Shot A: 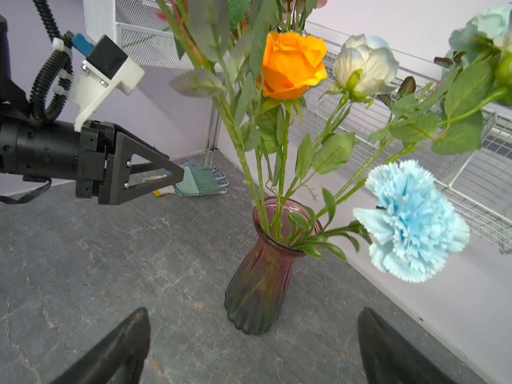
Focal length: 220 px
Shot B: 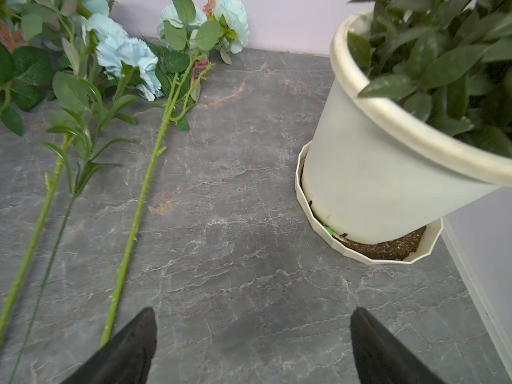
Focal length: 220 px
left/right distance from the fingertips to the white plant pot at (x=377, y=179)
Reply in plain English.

Looks like 8.7 cm to the right.

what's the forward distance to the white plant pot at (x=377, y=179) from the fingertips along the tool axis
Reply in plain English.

8.3 cm more.

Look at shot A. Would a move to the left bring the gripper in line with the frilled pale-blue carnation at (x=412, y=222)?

no

